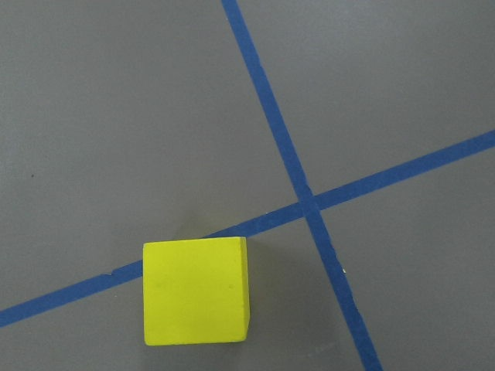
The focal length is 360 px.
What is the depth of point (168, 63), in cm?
24.2
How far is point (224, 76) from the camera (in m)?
0.24
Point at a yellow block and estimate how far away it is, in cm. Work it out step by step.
Position in the image: (195, 278)
Endpoints: (193, 239), (197, 343)
Apparent span = √((197 − 193)² + (343 − 239)²) = 104 px
Actual span ≈ 5.0 cm
Depth = focal length × actual span / apparent span = 360 × 5.0 / 104 = 17.3 cm
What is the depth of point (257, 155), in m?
0.23
